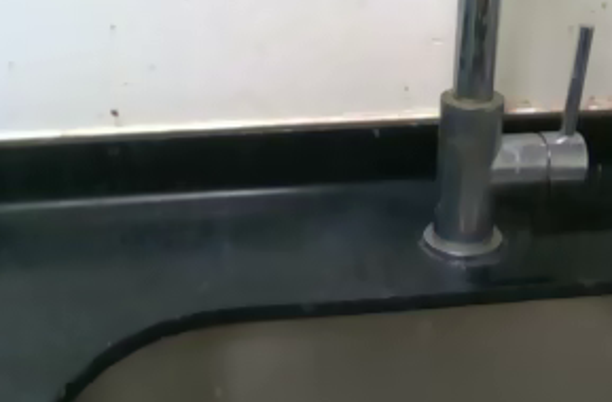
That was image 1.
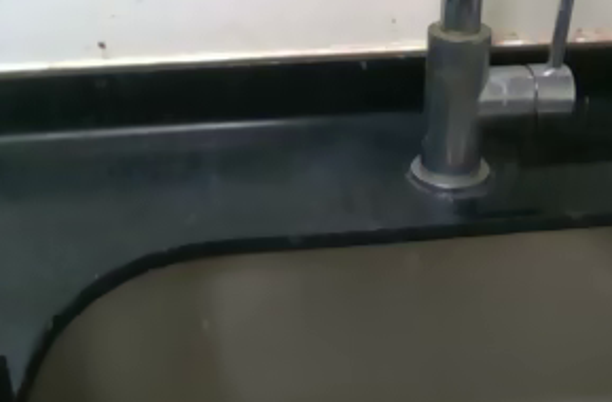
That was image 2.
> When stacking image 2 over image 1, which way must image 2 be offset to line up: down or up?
Down
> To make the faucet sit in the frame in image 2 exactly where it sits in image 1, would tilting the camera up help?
Yes
